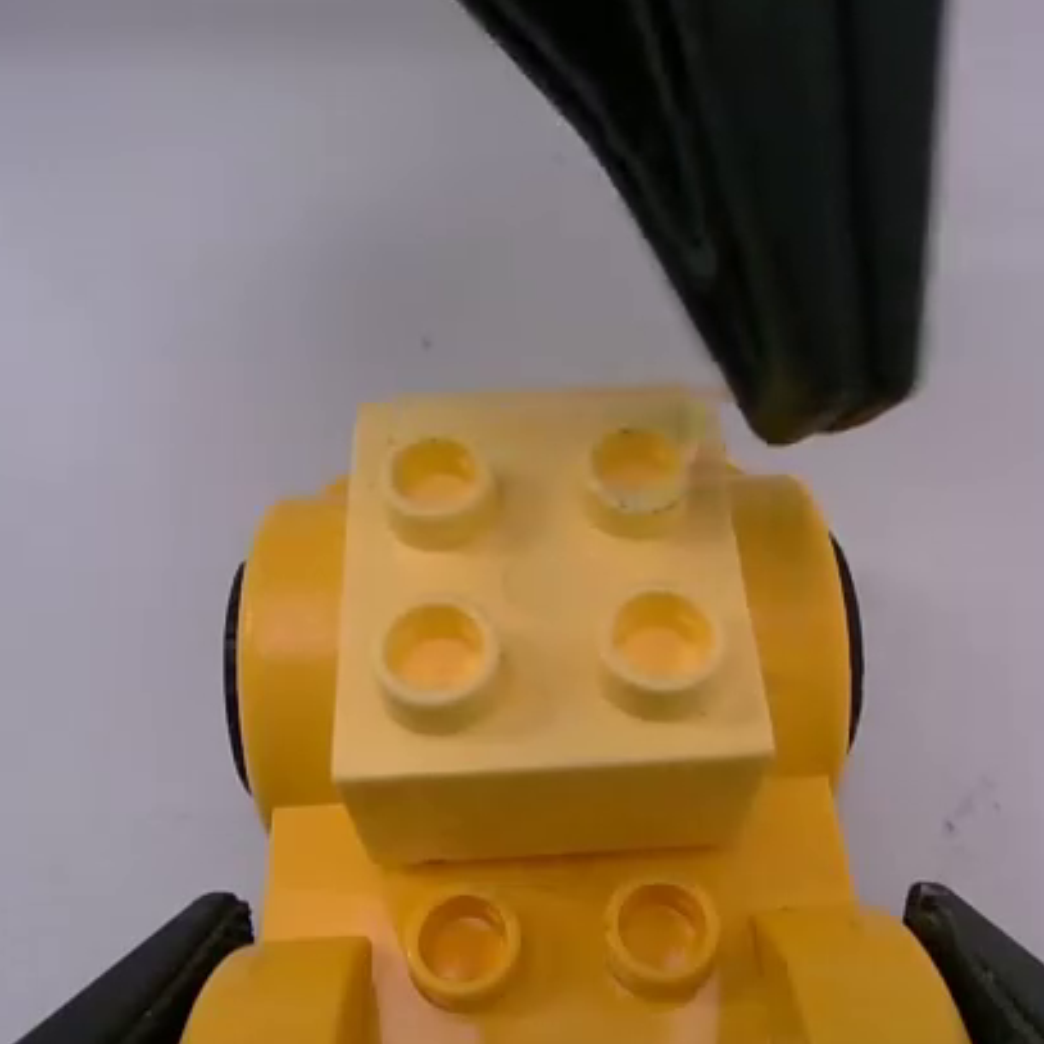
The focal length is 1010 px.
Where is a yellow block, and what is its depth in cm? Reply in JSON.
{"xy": [547, 681], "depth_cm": 7.5}
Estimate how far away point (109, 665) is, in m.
0.125
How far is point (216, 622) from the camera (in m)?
0.129
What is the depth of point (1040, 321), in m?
0.163
